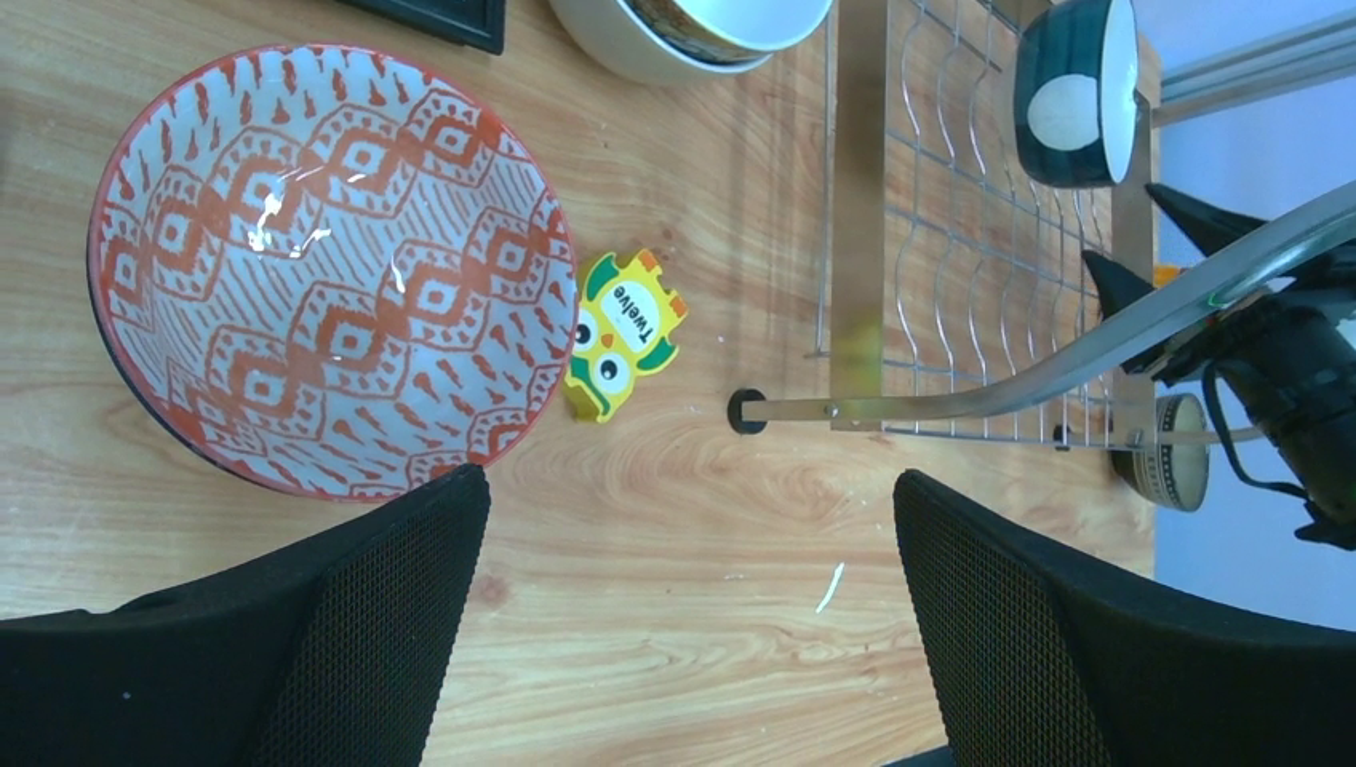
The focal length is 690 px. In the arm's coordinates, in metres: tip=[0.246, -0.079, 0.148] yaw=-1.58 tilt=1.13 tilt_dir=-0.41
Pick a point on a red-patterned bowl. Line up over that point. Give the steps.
Red-patterned bowl: pixel (331, 254)
Going straight down, the gripper lands at: (449, 467)
Gap right in the picture ≈ -0.052 m
Gap up in the picture ≈ 0.065 m
Picture right, in the arm's axes = (cos(yaw), sin(yaw)) = (cos(-1.58), sin(-1.58)) = (-0.009, -1.000)
Picture up, in the arm's axes = (-sin(yaw), cos(yaw)) = (1.000, -0.009)
Move = gap right × picture right + gap up × picture up = -0.052 × (-0.009, -1.000) + 0.065 × (1.000, -0.009) = (0.065, 0.051) m
Goal = tip + move = (0.246, -0.079) + (0.065, 0.051) = (0.311, -0.028) m
Distance to move = √(0.065² + 0.051²) = 0.083 m
Lined up before moving (within 0.02 m)? 0.083 ≥ 0.02, so no
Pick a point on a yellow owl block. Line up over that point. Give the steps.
Yellow owl block: pixel (634, 312)
Going straight down, the gripper lands at: (449, 467)
Gap right in the picture ≈ 0.067 m
Gap up in the picture ≈ 0.066 m
Picture right, in the arm's axes = (cos(yaw), sin(yaw)) = (cos(-1.58), sin(-1.58)) = (-0.009, -1.000)
Picture up, in the arm's axes = (-sin(yaw), cos(yaw)) = (1.000, -0.009)
Move = gap right × picture right + gap up × picture up = 0.067 × (-0.009, -1.000) + 0.066 × (1.000, -0.009) = (0.065, -0.068) m
Goal = tip + move = (0.246, -0.079) + (0.065, -0.068) = (0.311, -0.147) m
Distance to move = √(0.065² + (-0.068)²) = 0.094 m
Lined up before moving (within 0.02 m)? 0.094 ≥ 0.02, so no
